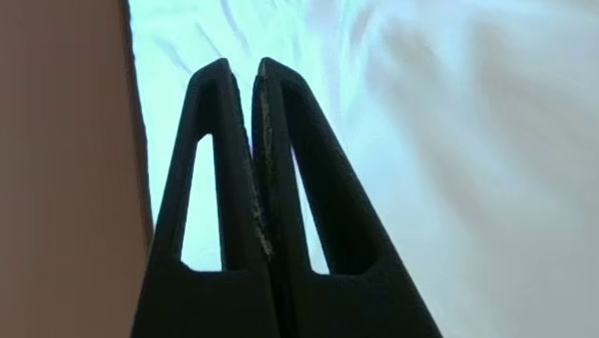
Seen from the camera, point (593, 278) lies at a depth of 48.8 cm.
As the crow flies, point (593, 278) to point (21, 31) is 140.2 cm.
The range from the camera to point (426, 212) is 56.1 cm.
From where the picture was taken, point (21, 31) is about 149.1 cm away.
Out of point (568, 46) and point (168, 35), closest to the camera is point (568, 46).
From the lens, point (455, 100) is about 53.3 cm away.
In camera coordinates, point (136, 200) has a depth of 175.2 cm.
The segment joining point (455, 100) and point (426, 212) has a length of 9.6 cm.
